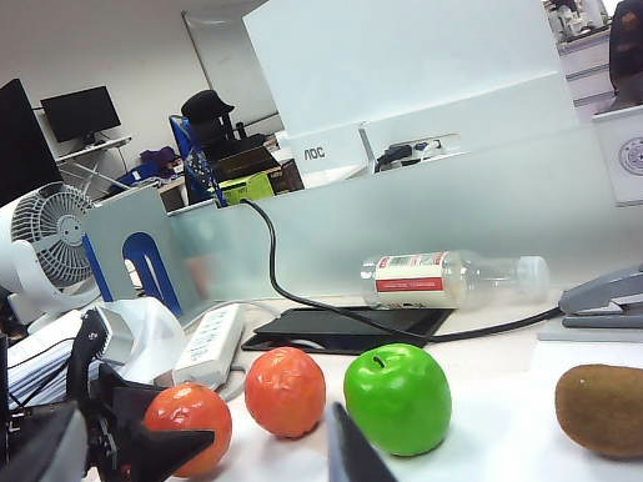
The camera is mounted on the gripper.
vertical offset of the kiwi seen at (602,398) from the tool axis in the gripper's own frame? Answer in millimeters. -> You'd move 212 mm down.
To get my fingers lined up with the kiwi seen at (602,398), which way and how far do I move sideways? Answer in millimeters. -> It comes to 217 mm to the right.
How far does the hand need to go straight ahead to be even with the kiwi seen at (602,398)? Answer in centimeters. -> Still 17.3 cm.
